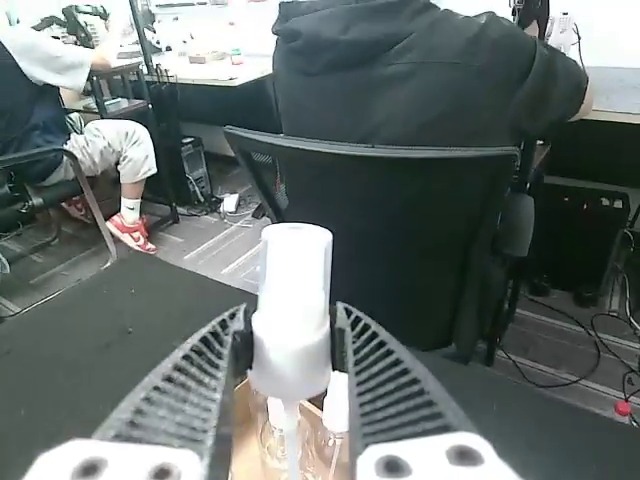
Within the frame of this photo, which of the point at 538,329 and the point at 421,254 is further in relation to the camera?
the point at 538,329

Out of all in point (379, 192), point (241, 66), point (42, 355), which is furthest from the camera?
point (241, 66)

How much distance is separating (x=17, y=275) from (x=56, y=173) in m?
0.519

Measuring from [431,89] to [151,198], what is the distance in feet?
6.242

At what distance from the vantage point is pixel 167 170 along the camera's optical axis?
2129 mm

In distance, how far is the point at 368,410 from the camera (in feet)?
0.294

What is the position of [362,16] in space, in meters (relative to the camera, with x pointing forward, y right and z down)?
(0.627, 0.068, -0.302)

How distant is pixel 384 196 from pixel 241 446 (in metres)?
0.359

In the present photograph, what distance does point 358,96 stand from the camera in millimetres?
663

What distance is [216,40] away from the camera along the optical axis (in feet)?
7.523

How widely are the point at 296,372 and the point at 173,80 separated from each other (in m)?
2.029

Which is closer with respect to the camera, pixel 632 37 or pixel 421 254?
pixel 421 254

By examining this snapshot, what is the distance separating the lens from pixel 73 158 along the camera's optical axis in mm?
1633

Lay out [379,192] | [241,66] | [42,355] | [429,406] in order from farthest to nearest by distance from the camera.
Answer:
[241,66] → [379,192] → [42,355] → [429,406]

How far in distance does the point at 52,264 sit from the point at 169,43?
1.263 meters

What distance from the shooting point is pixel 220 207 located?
7.434ft

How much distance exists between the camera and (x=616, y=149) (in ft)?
4.914

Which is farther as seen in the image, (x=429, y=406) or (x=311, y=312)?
(x=311, y=312)

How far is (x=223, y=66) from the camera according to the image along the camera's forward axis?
77.75 inches

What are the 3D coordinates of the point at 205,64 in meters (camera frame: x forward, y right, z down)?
(2.039, -0.484, -0.767)

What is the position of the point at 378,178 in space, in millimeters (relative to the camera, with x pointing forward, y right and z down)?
(600, 86, -76)

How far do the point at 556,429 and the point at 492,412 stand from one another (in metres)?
0.055

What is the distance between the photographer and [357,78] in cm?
65.4
